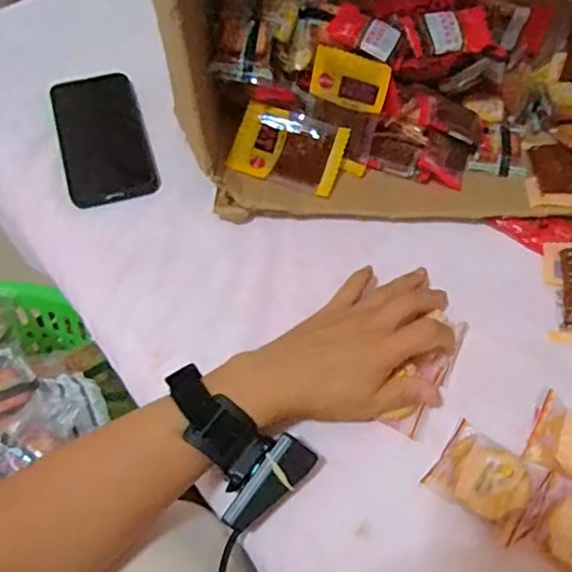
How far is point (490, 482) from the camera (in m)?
0.408
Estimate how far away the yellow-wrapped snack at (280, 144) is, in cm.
52.8
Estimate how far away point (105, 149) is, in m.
0.556
